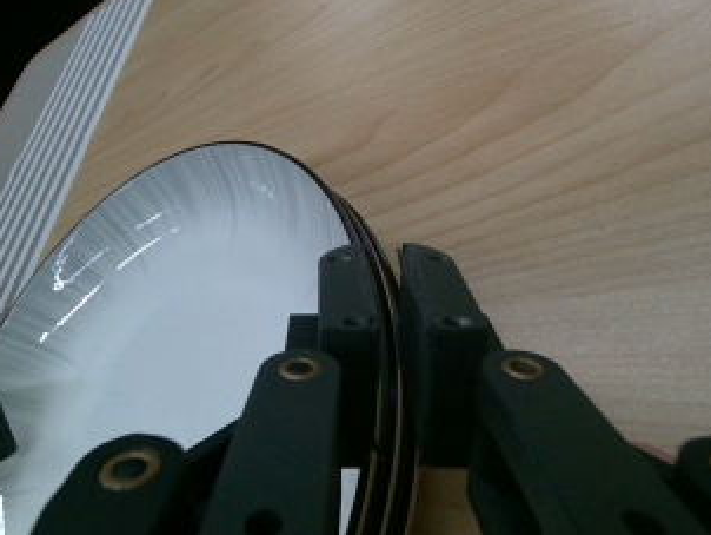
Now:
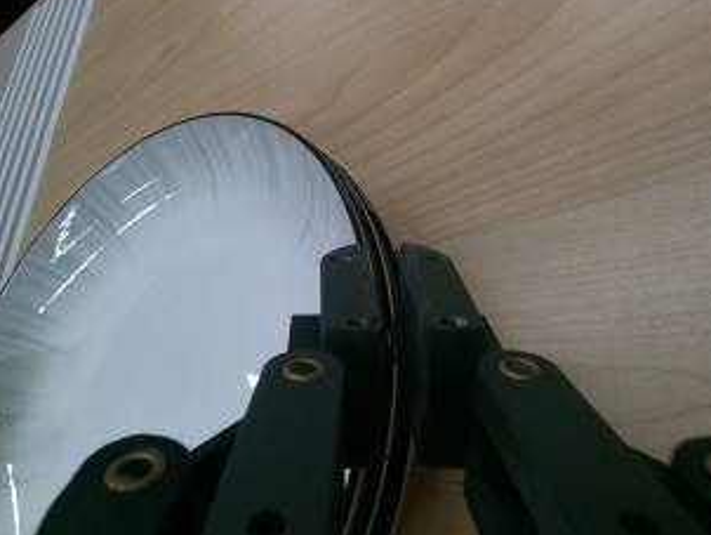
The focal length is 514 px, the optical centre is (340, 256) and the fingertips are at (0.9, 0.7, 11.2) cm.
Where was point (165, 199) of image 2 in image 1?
[186, 222]
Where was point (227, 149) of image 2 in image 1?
[248, 180]
